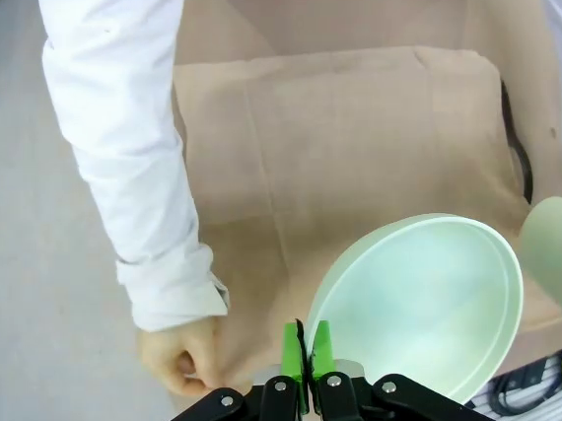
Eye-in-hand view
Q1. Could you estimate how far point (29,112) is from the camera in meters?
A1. 1.148 m

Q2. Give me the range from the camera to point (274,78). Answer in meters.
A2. 0.427 m

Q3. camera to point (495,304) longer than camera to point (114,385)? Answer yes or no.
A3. No

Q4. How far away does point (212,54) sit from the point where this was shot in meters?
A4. 0.421 m

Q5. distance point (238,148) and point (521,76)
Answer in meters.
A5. 0.456 m

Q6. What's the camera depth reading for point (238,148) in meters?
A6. 0.426 m

